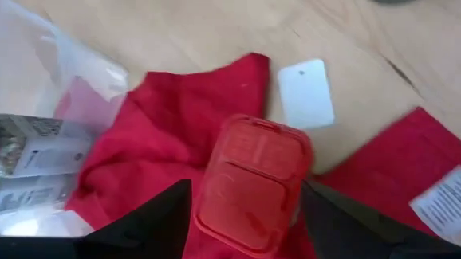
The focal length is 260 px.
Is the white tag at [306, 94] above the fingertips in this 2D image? Yes.
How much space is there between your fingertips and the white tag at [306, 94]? I estimate 12 cm.
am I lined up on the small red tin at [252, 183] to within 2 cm Yes.
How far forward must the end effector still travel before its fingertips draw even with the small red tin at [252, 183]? Something like 1 cm.
